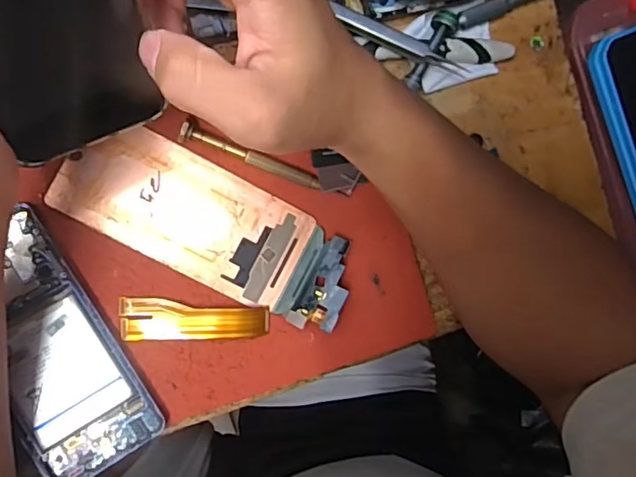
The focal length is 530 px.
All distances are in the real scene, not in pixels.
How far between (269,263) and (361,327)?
0.074 metres

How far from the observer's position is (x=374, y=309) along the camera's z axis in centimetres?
34.8

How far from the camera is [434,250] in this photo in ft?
0.977

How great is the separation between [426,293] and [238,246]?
5.05 inches

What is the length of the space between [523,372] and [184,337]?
211 mm

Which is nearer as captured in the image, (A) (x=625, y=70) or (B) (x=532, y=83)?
(B) (x=532, y=83)

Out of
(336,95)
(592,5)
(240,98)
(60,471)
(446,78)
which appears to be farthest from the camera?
(592,5)

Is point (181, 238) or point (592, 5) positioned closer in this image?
point (181, 238)

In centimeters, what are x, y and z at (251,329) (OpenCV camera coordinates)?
(-4.2, 5.7, 33.3)

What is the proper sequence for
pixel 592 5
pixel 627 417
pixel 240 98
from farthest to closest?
pixel 592 5
pixel 627 417
pixel 240 98

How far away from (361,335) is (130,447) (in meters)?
0.157

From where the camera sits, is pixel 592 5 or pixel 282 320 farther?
pixel 592 5

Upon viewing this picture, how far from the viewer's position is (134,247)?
1.045 feet

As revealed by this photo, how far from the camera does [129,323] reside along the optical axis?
0.318m

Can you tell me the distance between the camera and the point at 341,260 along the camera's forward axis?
0.331m

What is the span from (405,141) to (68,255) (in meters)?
0.207

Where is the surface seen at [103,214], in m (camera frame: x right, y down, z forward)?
(-0.130, -0.015, 0.317)

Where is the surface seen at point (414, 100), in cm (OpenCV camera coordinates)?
(4.6, -6.6, 25.8)

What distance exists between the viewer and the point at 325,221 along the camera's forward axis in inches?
13.45

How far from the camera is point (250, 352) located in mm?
334

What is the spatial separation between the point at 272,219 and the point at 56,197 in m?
0.131

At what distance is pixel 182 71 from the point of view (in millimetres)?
190

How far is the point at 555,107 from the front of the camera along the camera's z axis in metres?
0.376
